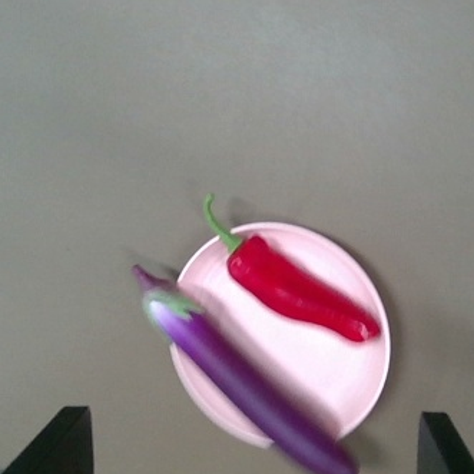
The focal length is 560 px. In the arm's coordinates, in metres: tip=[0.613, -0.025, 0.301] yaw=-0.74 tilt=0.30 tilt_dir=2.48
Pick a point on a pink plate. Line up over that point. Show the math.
Pink plate: pixel (330, 364)
Where the gripper would land: (390, 267)
Error right in the image ≈ -0.051 m
Error up in the image ≈ -0.086 m
Image right, in the arm's axes = (cos(yaw), sin(yaw)) = (cos(-0.74), sin(-0.74)) = (0.738, -0.674)
Image up, in the arm's axes = (-sin(yaw), cos(yaw)) = (0.674, 0.738)
Move = error right × image right + error up × image up = -0.051 × (0.738, -0.674) + (-0.086) × (0.674, 0.738) = (-0.096, -0.029) m
Goal = tip + move = (0.613, -0.025) + (-0.096, -0.029) = (0.517, -0.054) m
Length of the move = √((-0.096)² + (-0.029)²) = 0.100 m
Already lined up (within 0.02 m)? 0.100 ≥ 0.02, so no
